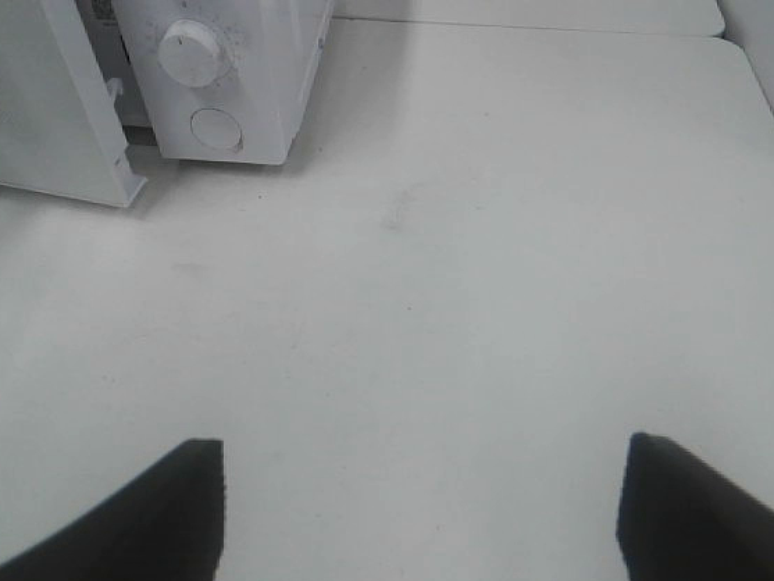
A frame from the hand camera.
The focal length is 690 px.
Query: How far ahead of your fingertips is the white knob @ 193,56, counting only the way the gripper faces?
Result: 361 mm
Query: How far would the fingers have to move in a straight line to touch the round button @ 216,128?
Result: 431 mm
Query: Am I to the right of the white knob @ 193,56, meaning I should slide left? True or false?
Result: true
